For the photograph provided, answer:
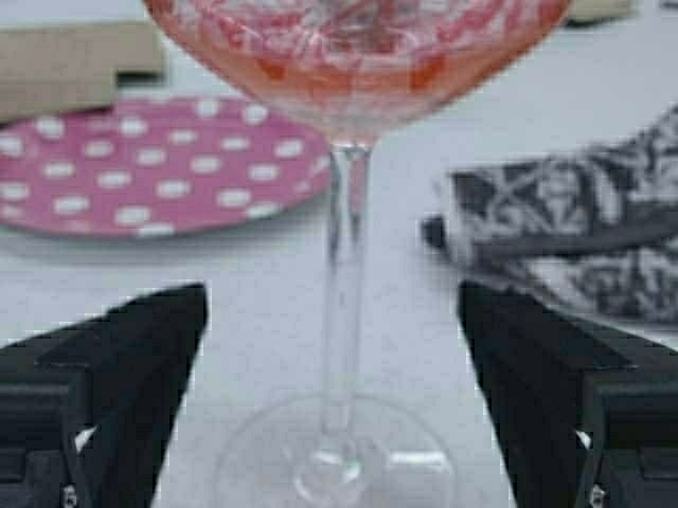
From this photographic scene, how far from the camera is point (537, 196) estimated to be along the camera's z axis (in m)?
0.306

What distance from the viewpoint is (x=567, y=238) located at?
0.933 feet

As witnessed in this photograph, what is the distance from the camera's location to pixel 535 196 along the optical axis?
0.306 metres

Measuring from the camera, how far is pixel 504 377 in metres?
0.122

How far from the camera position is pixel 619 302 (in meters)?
0.295

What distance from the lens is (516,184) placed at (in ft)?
1.013

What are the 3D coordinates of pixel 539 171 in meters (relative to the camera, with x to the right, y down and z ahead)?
(0.089, -0.045, 0.313)

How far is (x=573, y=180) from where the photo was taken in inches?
12.23

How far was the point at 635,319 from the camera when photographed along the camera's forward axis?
293 millimetres

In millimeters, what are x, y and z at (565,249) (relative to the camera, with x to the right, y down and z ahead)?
(91, -9, 284)

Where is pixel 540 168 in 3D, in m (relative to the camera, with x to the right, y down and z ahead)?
(0.090, -0.046, 0.314)

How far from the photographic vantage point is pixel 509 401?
0.121 meters
